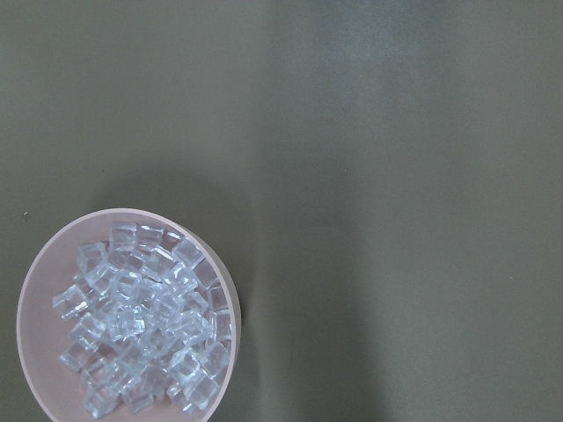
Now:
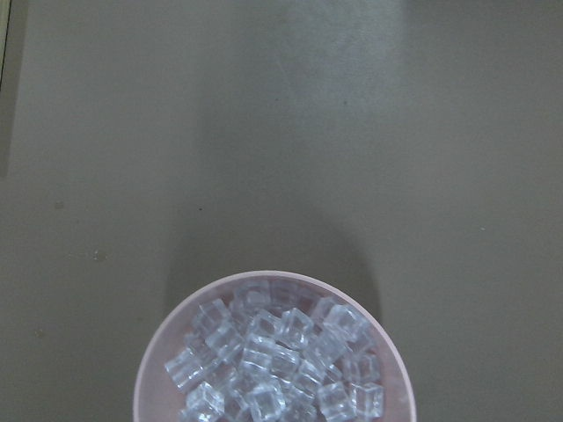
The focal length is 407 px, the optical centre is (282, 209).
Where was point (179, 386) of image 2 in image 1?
[65, 315]
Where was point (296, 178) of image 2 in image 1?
[180, 137]
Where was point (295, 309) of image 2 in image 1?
[157, 246]
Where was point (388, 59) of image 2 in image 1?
[257, 22]
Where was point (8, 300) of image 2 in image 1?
out of view
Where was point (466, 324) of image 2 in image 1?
[331, 261]
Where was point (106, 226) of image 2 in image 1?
[30, 190]
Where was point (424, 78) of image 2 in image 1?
[289, 36]
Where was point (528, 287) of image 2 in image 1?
[387, 223]
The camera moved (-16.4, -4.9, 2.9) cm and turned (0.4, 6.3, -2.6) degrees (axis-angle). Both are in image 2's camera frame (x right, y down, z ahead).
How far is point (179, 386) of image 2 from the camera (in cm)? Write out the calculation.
Same point in image 1: (65, 315)
Lens distortion: small
Without the rotation = (65, 315) rotated by (-0.4, -6.3, 2.6) degrees = (-2, 314)
Disparity in x = -2 - 179 = -181 px
Pixels from centre = -2 - 282 = -284 px
Depth = (focal length * move right - pixels from centre * move ahead) / disparity = (407 * (-16.4) - (-284) * 2.9) / (-181) = (-6674.8 - (-823.6)) / (-181) = -5851.2 / (-181) = 32.3 cm
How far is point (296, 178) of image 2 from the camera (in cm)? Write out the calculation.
Same point in image 1: (180, 137)
Lens distortion: small
Without the rotation = (180, 137) rotated by (-0.4, -6.3, 2.6) degrees = (135, 132)
Disparity in x = 135 - 296 = -161 px
Pixels from centre = 135 - 282 = -147 px
Depth = (focal length * move right - pixels from centre * move ahead) / disparity = (407 * (-16.4) - (-147) * 2.9) / (-161) = (-6674.8 - (-426.3)) / (-161) = -6248.5 / (-161) = 38.8 cm
